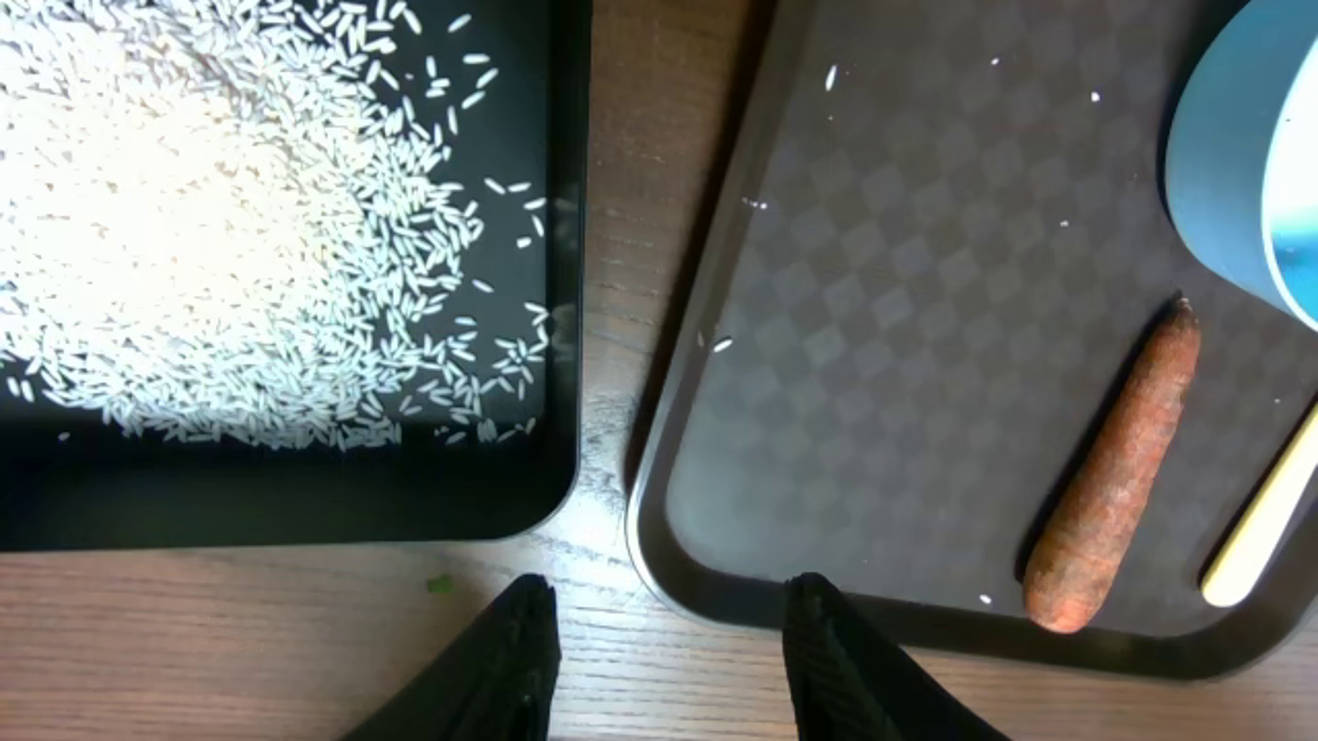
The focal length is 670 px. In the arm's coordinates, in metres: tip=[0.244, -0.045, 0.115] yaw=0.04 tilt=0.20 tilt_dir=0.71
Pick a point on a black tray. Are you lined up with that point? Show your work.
Black tray: at (97, 492)
Where the gripper would land: (597, 347)
Gap right in the picture ≈ -0.145 m
Gap up in the picture ≈ -0.033 m
Picture right, in the arm's axes = (cos(yaw), sin(yaw)) = (cos(0.04), sin(0.04)) = (0.999, 0.040)
Picture up, in the arm's axes = (-sin(yaw), cos(yaw)) = (-0.040, 0.999)
Move = gap right × picture right + gap up × picture up = -0.145 × (0.999, 0.040) + (-0.033) × (-0.040, 0.999) = (-0.144, -0.039) m
Goal = tip + move = (0.244, -0.045) + (-0.144, -0.039) = (0.100, -0.084) m
Length of the move = √((-0.144)² + (-0.039)²) = 0.149 m
Lined up (within 0.02 m)? 0.149 ≥ 0.02, so no
